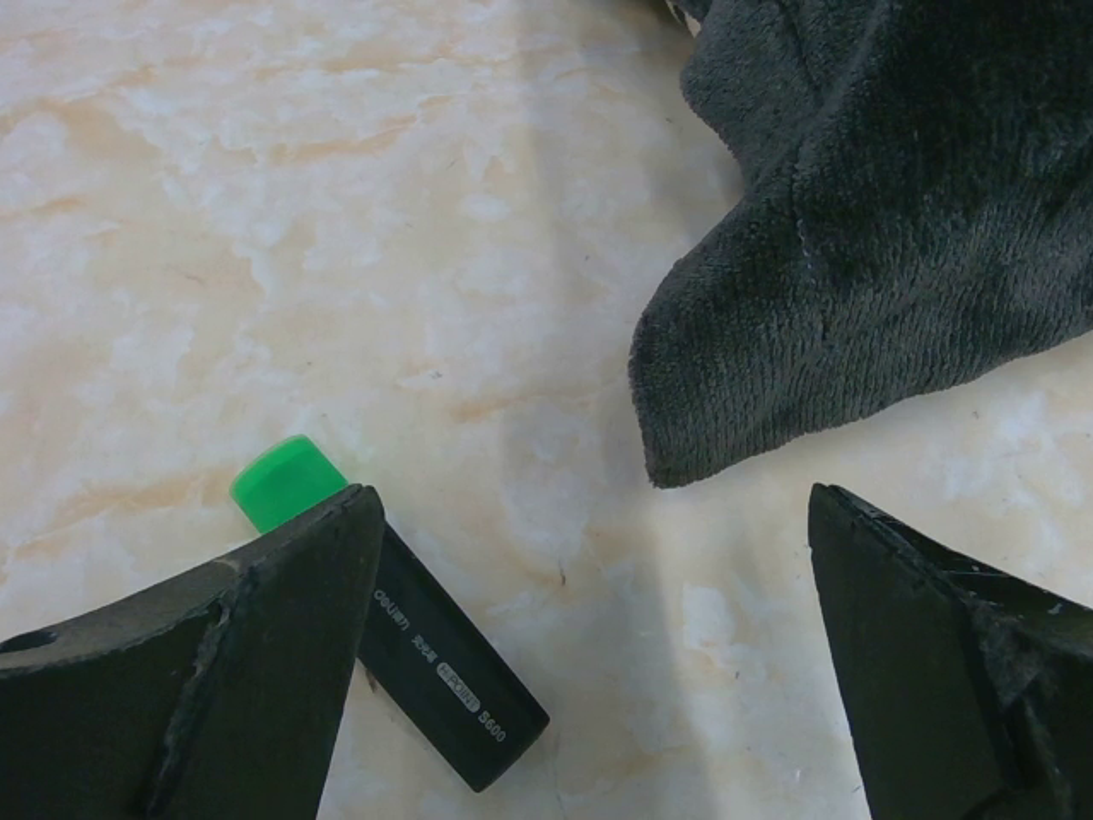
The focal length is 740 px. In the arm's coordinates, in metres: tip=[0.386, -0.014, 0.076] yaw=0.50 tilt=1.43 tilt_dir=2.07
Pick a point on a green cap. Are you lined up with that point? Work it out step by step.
Green cap: pixel (291, 477)
Spot straight below the gripper: (600, 600)
Offset right in the picture ~ -0.084 m
Offset up in the picture ~ 0.029 m
Picture right, in the arm's axes = (cos(yaw), sin(yaw)) = (cos(0.50), sin(0.50)) = (0.878, 0.479)
Picture up, in the arm's axes = (-sin(yaw), cos(yaw)) = (-0.479, 0.878)
Move = offset right * picture right + offset up * picture up = -0.084 * (0.878, 0.479) + 0.029 * (-0.479, 0.878) = (-0.088, -0.015) m
Target = tip + move = (0.386, -0.014) + (-0.088, -0.015) = (0.298, -0.029) m
Distance to move = sqrt((-0.088)**2 + (-0.015)**2) = 0.089 m
Lined up (within 0.02 m)? 0.089 >= 0.02, so no
